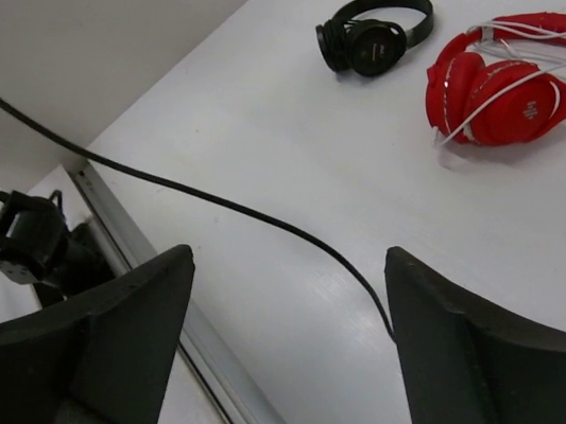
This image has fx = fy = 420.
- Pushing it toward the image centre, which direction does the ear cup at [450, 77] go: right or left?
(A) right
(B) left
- B
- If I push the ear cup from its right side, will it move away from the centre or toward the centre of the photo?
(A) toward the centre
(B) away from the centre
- A
